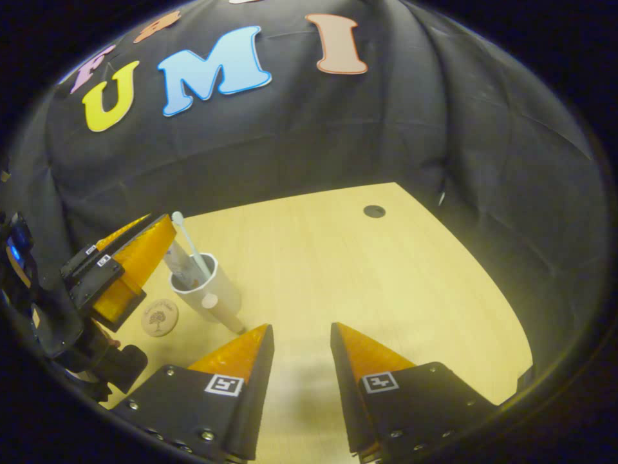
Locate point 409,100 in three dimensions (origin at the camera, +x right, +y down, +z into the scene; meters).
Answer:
(0.319, -0.469, 0.466)

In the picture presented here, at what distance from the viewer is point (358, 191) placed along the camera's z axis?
1.929 feet

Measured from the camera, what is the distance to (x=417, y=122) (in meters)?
0.509

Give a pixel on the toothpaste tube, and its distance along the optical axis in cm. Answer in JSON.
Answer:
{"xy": [176, 263], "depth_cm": 22.1}

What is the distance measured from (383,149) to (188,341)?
745 mm

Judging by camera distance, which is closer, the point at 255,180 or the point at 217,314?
the point at 217,314

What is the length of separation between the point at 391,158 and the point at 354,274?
1.580 ft

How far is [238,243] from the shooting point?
449 mm

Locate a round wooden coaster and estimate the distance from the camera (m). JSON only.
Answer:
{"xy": [159, 317], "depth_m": 0.277}

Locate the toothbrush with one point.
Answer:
(187, 240)

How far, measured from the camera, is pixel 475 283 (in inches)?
10.88

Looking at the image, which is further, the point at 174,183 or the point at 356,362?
the point at 174,183

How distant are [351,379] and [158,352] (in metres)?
0.341

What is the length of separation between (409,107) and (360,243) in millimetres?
522

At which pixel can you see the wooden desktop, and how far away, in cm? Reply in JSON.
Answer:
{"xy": [339, 271], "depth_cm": 35.6}

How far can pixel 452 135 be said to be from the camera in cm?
46.5

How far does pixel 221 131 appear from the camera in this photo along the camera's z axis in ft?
1.594

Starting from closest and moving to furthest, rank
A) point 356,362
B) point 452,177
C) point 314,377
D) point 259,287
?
point 356,362
point 314,377
point 259,287
point 452,177

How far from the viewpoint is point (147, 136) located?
433 mm

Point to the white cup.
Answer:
(214, 292)

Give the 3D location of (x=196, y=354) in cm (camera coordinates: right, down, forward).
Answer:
(-16.9, 21.1, 22.9)

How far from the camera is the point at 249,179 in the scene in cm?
59.3
